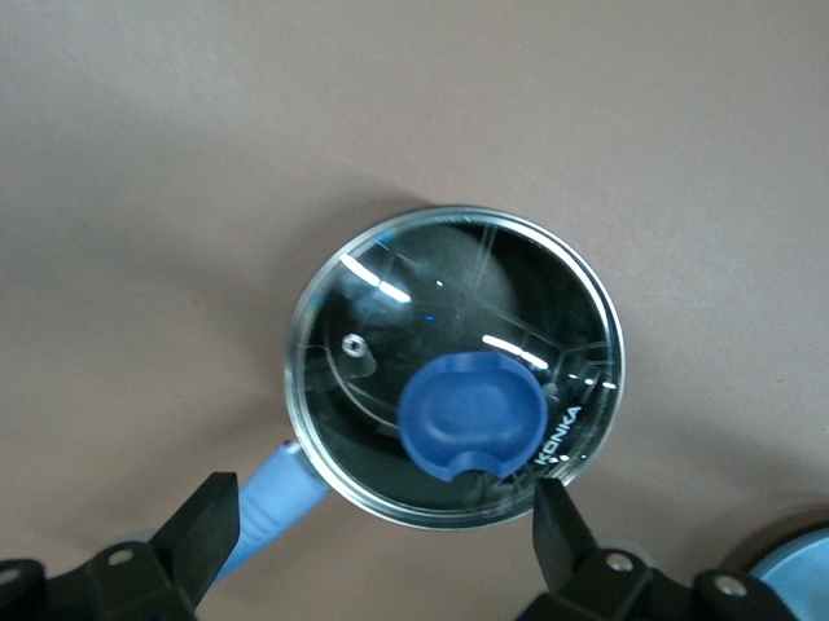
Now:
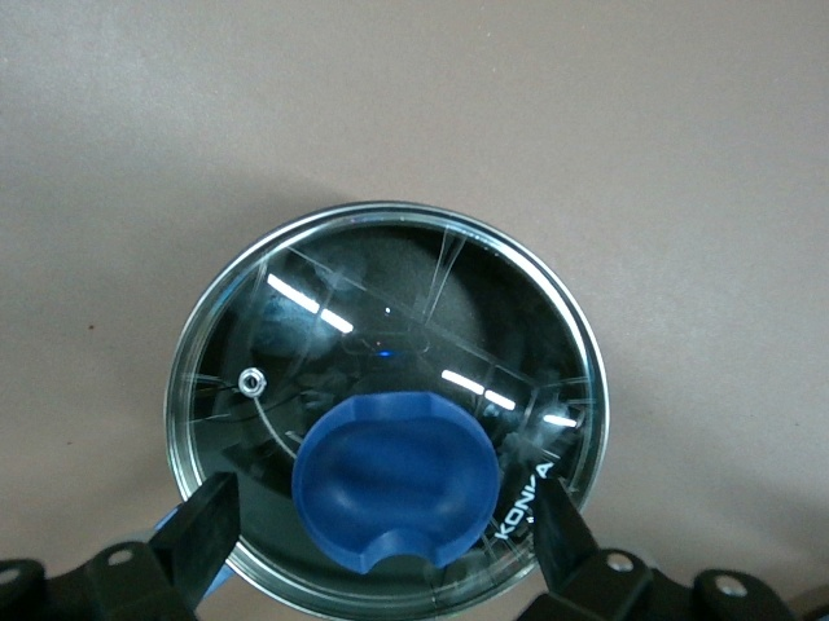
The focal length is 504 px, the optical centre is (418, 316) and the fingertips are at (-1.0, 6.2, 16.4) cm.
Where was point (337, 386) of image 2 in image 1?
[416, 348]
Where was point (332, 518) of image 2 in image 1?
[425, 442]
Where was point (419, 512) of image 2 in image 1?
[486, 439]
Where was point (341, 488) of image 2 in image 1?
[431, 421]
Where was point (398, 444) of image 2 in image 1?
[472, 389]
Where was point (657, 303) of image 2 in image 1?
[665, 279]
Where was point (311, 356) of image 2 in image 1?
[399, 325]
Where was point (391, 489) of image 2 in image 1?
[467, 422]
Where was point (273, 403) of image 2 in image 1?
[370, 361]
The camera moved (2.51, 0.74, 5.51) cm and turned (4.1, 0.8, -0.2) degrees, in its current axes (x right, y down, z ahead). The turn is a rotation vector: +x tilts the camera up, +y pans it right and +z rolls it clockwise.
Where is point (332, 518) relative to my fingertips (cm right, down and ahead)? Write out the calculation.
Match in image 1: (425, 442)
Lens distortion: small
Corrected for the turn = (425, 442) rotated by (-4.1, -0.8, 0.2) degrees = (418, 481)
Shift in x = 418 - 332 = 86 px
Pixels from centre = 418 - 418 = 0 px
Depth = (focal length * move right - pixels from centre * move ahead) / shift = (504 * 2.51 - 0 * 5.51) / 86 = (1265.04 - 0) / 86 = 1265.04 / 86 = 14.7 cm
Right of the camera = (x - centre x) * depth / focal length = (332 - 418) * 14.7 / 504 = -2.5 cm
Down from the camera = (y - centre y) * depth / focal length = (518 - 316) * 14.7 / 504 = 5.9 cm
From the fingertips = (right, down, depth) - fingertips = (-2.5, 5.9, 14.7) - (-1.0, 6.2, 16.4) = (-1.5, -0.3, -1.7) cm
Is that point where the fingertips would close? yes
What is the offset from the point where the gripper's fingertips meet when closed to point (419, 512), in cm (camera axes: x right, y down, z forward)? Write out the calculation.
Match in image 1: (486, 439)
Lens distortion: small
Corrected for the turn = (486, 439) rotated by (-4.1, -0.8, 0.2) degrees = (480, 478)
Shift in x = 480 - 419 = 61 px
Pixels from centre = 480 - 418 = 62 px
Depth = (focal length * move right - pixels from centre * move ahead) / shift = (504 * 2.51 - 62 * 5.51) / 61 = (1265.04 - 341.62) / 61 = 923.42 / 61 = 15.1 cm
Right of the camera = (x - centre x) * depth / focal length = (419 - 418) * 15.1 / 504 = 0.0 cm
Down from the camera = (y - centre y) * depth / focal length = (512 - 316) * 15.1 / 504 = 5.9 cm
From the fingertips = (right, down, depth) - fingertips = (0.0, 5.9, 15.1) - (-1.0, 6.2, 16.4) = (1.0, -0.3, -1.3) cm
Is that point where the fingertips would close? yes
